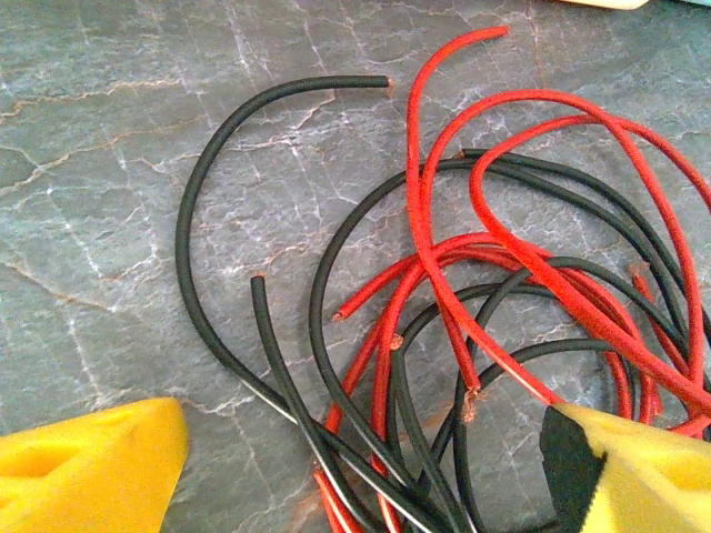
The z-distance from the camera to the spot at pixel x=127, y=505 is 77 mm.
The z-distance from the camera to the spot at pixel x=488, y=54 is 147 mm.
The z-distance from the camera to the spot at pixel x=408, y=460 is 109 mm.
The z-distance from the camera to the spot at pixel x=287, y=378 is 98 mm.
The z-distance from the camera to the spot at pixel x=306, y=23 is 127 mm.
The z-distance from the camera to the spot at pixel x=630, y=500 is 64 mm.
